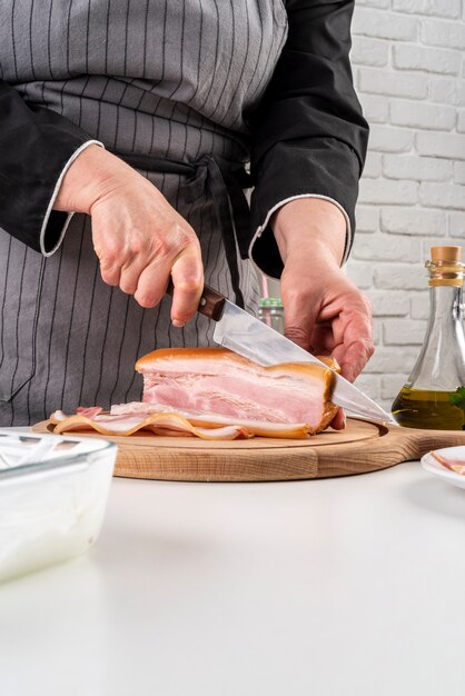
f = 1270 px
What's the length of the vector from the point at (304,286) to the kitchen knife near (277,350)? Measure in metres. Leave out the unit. 0.10
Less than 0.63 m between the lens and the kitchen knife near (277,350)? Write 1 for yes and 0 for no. 0
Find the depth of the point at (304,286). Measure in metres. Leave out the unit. 1.35
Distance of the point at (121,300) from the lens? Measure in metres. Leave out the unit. 1.43
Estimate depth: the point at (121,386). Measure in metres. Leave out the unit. 1.46
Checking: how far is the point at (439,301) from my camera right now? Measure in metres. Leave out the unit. 1.39
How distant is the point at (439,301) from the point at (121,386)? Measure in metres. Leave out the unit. 0.37
